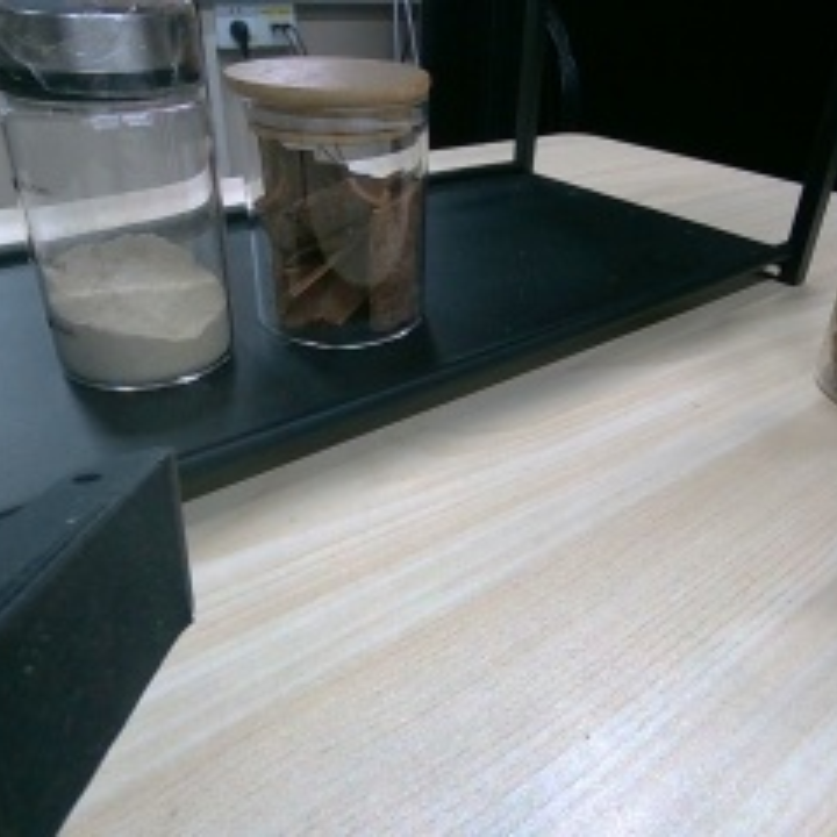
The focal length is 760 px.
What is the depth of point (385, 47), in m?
1.70
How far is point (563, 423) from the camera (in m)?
0.25
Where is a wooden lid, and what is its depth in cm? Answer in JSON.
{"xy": [305, 81], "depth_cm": 23.1}
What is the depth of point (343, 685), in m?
0.16
